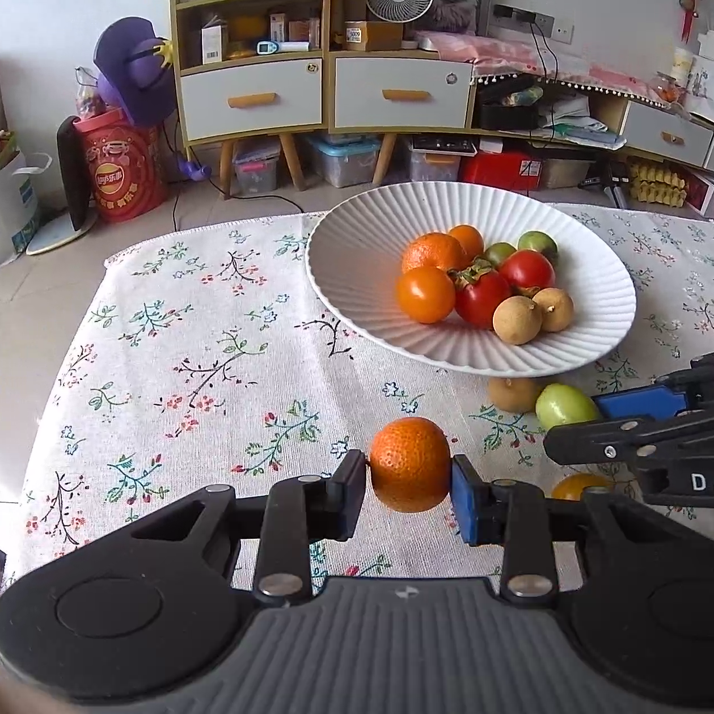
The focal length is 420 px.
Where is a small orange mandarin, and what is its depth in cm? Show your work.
Position in the image: (410, 465)
Edges: (410, 417), (410, 512)
Size in the image = 512 − 417 = 95 px
Real size ≈ 3.4 cm
Distance = focal length × real size ÷ size in the image = 420 × 3.4 ÷ 95 = 15.0 cm
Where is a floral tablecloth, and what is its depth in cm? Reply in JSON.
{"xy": [191, 345], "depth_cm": 24.0}
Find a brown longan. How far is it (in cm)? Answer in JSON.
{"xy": [512, 393], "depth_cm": 20.9}
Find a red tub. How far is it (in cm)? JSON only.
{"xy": [120, 170], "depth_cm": 87.6}
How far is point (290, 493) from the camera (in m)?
0.10
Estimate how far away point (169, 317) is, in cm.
25.6
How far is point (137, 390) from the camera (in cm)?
21.3
